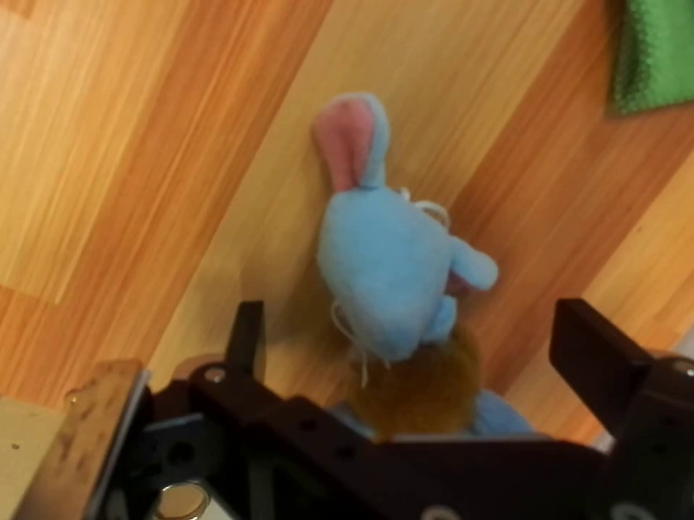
the spot at pixel <368, 425> camera distance = 14.3 cm
nearest to cam (the spot at pixel <165, 161>|the spot at pixel <578, 425>) = the spot at pixel <165, 161>
viewer distance to the spot at pixel <217, 68> = 13.2 cm
the spot at pixel <18, 153> z distance from camera = 13.1 cm
camera-to-spot at pixel <143, 196> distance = 14.1 cm
distance from camera to the spot at pixel <52, 58> = 12.4 cm
